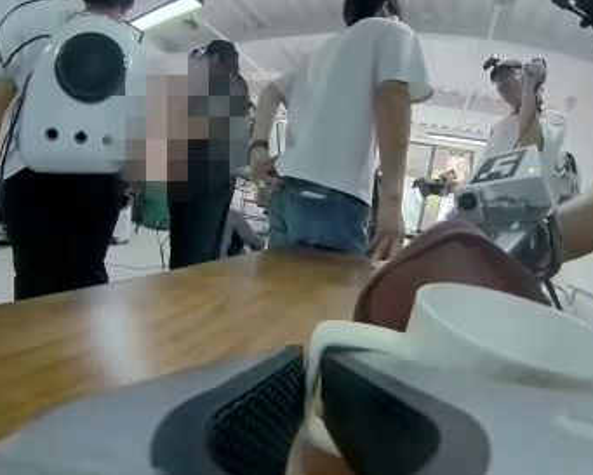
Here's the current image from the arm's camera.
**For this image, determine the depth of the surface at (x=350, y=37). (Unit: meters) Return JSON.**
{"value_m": 0.62}

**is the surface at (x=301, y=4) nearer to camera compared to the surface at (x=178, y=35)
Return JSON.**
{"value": true}

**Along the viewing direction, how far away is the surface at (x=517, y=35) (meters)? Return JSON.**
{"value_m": 1.46}

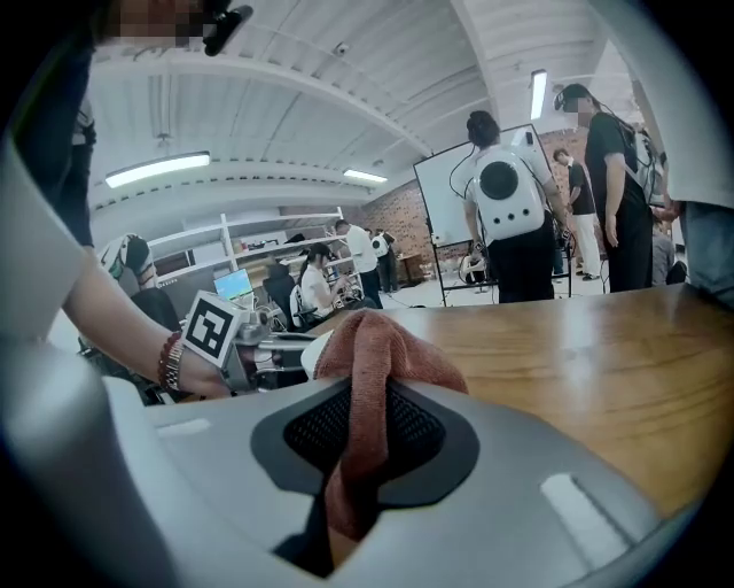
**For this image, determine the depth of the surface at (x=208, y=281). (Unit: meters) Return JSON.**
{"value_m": 1.31}

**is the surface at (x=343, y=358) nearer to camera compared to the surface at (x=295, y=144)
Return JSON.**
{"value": true}

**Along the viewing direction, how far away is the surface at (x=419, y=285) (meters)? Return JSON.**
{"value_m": 3.67}

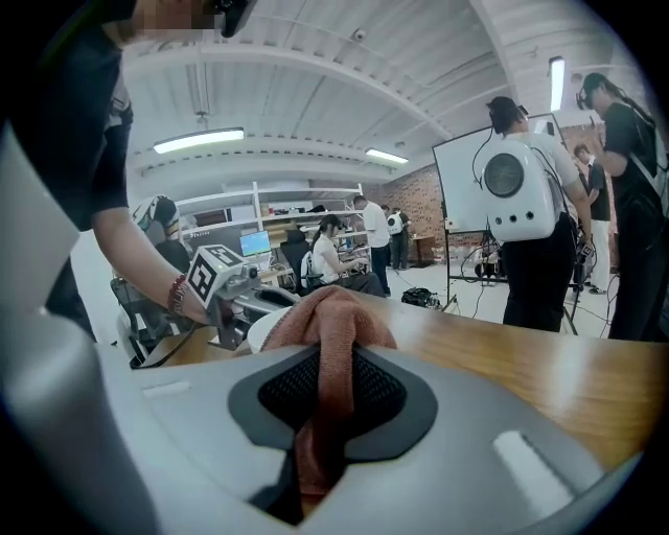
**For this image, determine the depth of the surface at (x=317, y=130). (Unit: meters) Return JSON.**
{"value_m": 2.16}

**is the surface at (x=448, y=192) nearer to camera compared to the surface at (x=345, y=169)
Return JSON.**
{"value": true}

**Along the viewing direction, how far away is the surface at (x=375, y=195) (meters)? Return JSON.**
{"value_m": 4.22}

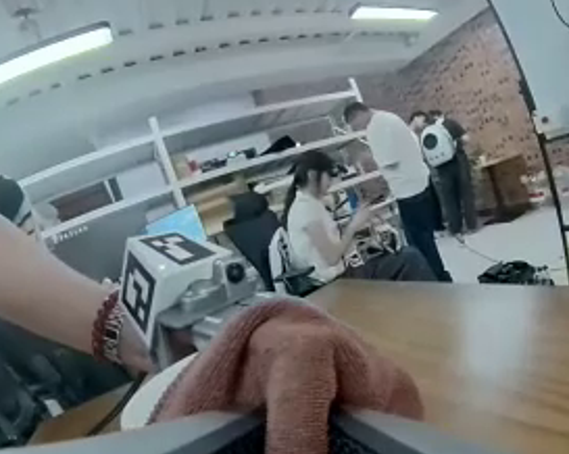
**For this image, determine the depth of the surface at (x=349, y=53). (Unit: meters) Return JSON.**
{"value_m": 3.47}

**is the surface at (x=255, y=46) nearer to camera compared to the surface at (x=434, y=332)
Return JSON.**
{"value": false}

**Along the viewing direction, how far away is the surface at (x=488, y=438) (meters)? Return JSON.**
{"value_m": 0.14}

